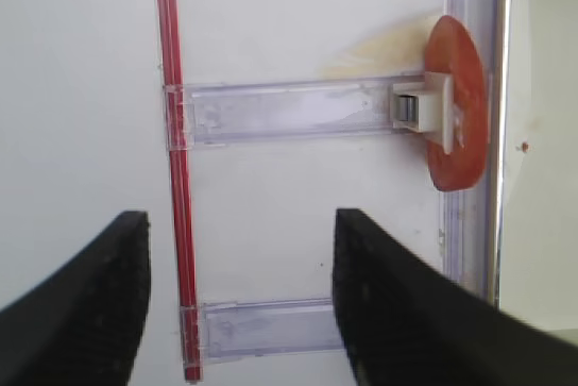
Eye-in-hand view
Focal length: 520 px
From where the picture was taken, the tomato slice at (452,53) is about 25.9 centimeters away.
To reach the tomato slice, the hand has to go right.
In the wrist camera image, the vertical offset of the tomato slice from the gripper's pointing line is 1.0 centimeters up.
